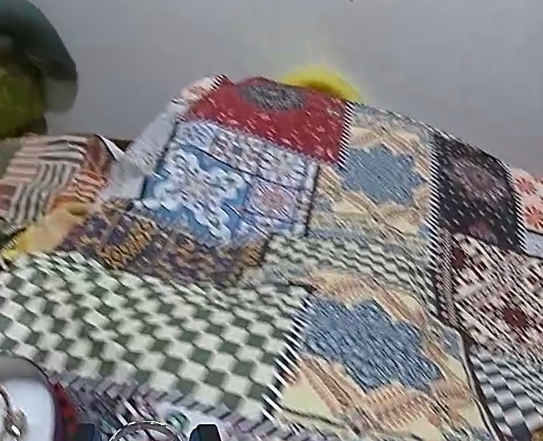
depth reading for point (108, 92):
1.698 m
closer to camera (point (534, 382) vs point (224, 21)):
point (534, 382)
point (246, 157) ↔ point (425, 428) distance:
0.480 m
